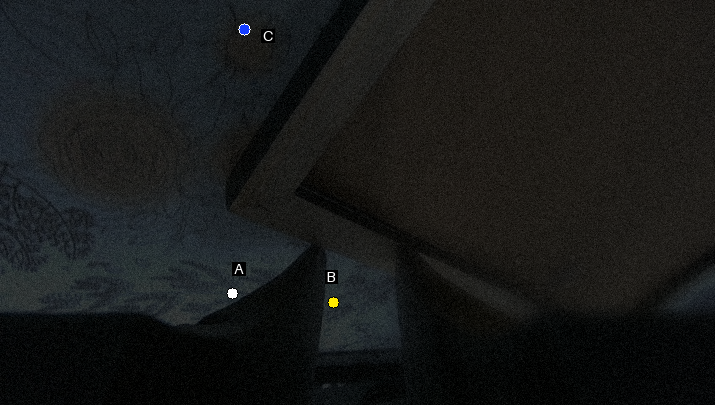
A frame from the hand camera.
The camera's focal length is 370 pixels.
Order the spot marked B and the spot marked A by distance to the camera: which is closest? The spot marked A.
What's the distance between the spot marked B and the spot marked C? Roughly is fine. 13 cm.
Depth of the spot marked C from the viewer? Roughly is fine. 11 cm.
